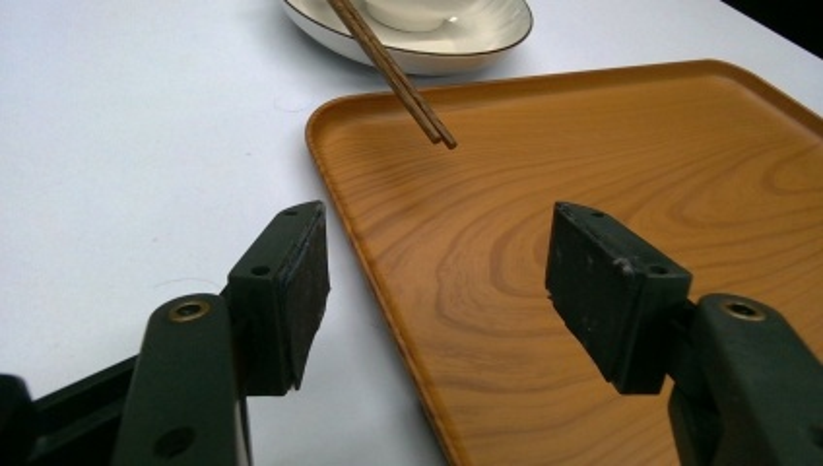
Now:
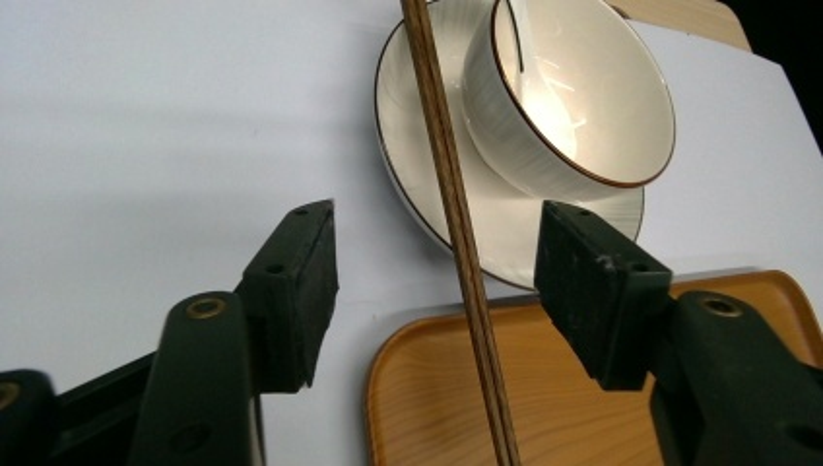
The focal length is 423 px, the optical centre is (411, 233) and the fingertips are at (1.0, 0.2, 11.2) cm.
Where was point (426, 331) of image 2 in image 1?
[355, 111]
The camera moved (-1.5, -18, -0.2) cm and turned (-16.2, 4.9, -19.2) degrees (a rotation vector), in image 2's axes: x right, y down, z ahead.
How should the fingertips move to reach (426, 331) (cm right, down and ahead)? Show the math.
Match in image 1: (355, 111)
Lens distortion: small
With the camera's turn undone = (355, 111) rotated by (16.2, -4.9, 19.2) degrees = (380, -55)
Parallax in y = -55 - 331 = -386 px
Pixels from centre = -55 - 233 = -288 px
Depth = (focal length * move down - pixels from centre * move ahead) / parallax = (423 * (-18) - (-288) * (-0.2)) / (-386) = (-7614 - 57.6) / (-386) = -7671.6 / (-386) = 19.9 cm
Right of the camera = (x - centre x) * depth / focal length = (426 - 411) * 19.9 / 423 = 0.7 cm
Down from the camera = (y - centre y) * depth / focal length = (331 - 233) * 19.9 / 423 = 4.6 cm
Offset = (right, down, depth) - fingertips = (0.7, 4.6, 19.9) - (1.0, 0.2, 11.2) = (-0.3, 4.4, 8.7) cm
Is that point where the fingertips would close? no
